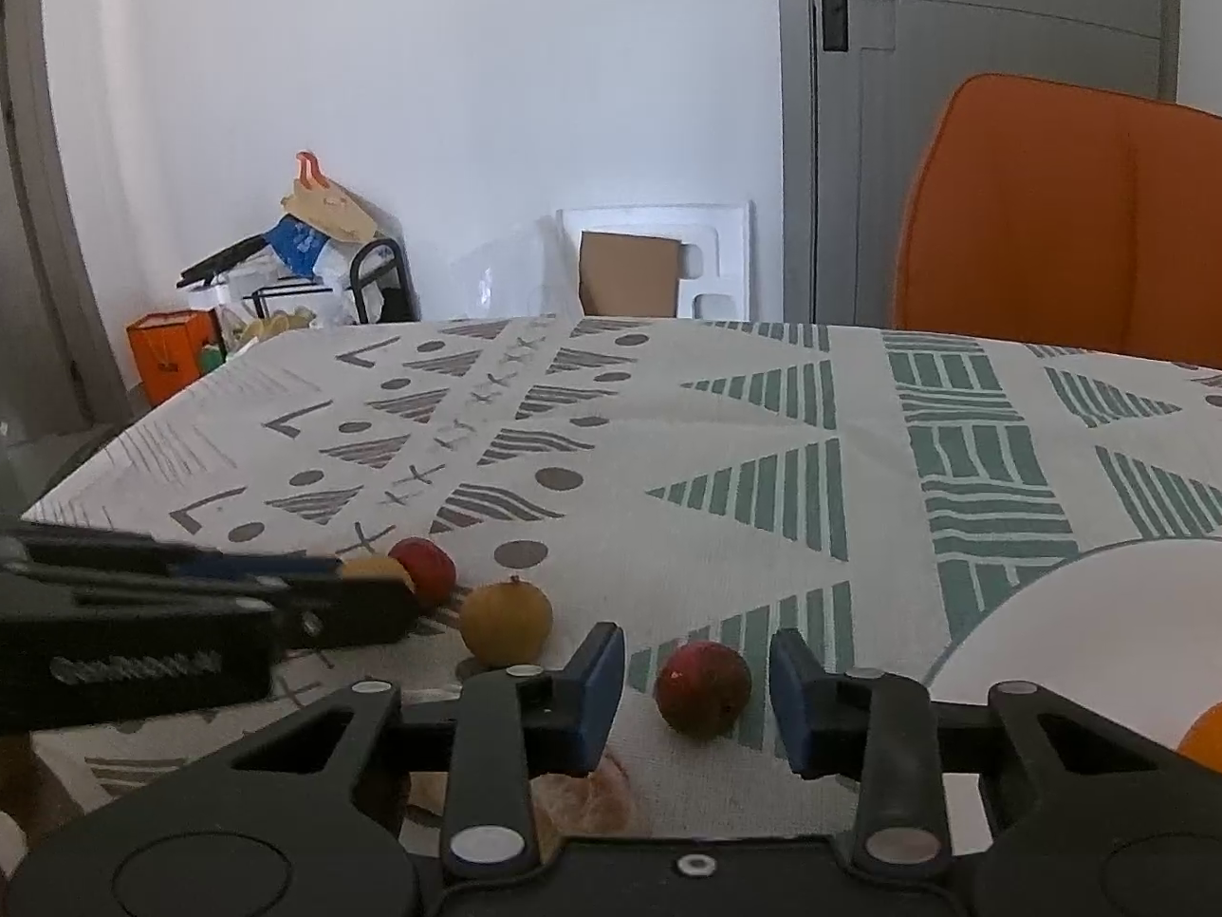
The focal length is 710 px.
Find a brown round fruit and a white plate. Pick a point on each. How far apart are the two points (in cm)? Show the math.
Brown round fruit: pixel (705, 682), depth: about 17.1 cm
White plate: pixel (1148, 634), depth: about 16.0 cm
Difference across the image: about 12.0 cm
Depth difference = 17.1 - 16.0 = 1.1 cm
Total distance = sqrt(difference across the image^2 + depth difference^2) = sqrt(12.0^2 + 1.1^2) = 12.1 cm
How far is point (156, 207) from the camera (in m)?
1.75
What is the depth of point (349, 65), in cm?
144.6
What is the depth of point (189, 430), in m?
0.34
